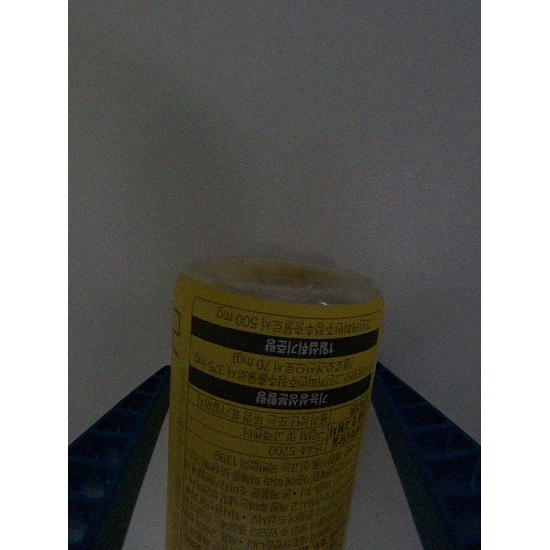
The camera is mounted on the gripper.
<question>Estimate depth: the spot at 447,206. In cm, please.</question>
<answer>13</answer>
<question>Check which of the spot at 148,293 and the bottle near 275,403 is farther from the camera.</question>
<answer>spot at 148,293</answer>
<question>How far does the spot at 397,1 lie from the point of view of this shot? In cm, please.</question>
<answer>12</answer>
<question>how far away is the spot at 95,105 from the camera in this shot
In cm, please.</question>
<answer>13</answer>
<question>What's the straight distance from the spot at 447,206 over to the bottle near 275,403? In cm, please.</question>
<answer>10</answer>
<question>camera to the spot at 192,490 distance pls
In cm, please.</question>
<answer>9</answer>
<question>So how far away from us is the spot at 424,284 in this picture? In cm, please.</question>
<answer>13</answer>
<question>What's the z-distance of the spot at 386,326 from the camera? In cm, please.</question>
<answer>14</answer>
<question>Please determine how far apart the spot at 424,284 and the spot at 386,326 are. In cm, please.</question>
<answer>2</answer>
